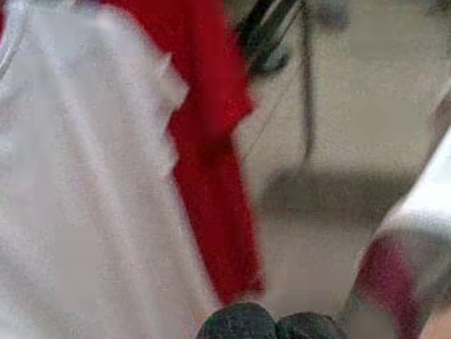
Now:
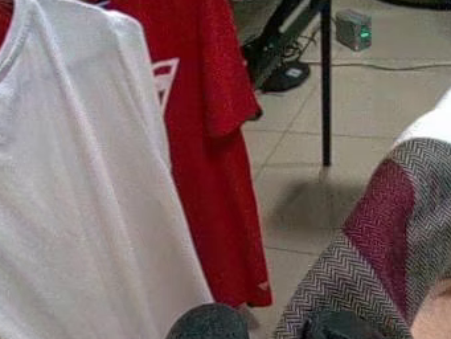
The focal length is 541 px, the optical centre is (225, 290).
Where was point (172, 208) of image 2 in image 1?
[166, 201]
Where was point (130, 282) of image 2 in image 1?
[127, 275]
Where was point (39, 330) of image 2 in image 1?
[40, 325]
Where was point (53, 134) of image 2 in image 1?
[49, 134]
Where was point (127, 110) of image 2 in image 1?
[120, 108]
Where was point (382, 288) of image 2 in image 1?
moved
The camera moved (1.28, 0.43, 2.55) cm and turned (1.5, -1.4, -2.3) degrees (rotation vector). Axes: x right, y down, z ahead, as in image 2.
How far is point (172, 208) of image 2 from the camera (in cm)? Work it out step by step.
Match in image 1: (166, 201)
Lens distortion: small
Without the rotation = (166, 201) rotated by (-1.5, 1.4, 2.3) degrees = (183, 214)
Shift in x = 183 − 172 = 11 px
Pixels from centre = 183 − 225 = -42 px
Depth = (focal length × move right − pixels from centre × move ahead) ÷ shift = (541 × 1.28 − (-42) × 2.55) ÷ 11 = (692.48 − (-107.1)) ÷ 11 = 799.58 ÷ 11 = 72.7 cm
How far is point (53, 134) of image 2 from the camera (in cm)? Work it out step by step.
Match in image 1: (49, 134)
Lens distortion: small
Without the rotation = (49, 134) rotated by (-1.5, 1.4, 2.3) degrees = (71, 144)
Shift in x = 71 − 53 = 18 px
Pixels from centre = 71 − 225 = -154 px
Depth = (focal length × move right − pixels from centre × move ahead) ÷ shift = (541 × 1.28 − (-154) × 2.55) ÷ 18 = (692.48 − (-392.7)) ÷ 18 = 1085.18 ÷ 18 = 60.3 cm
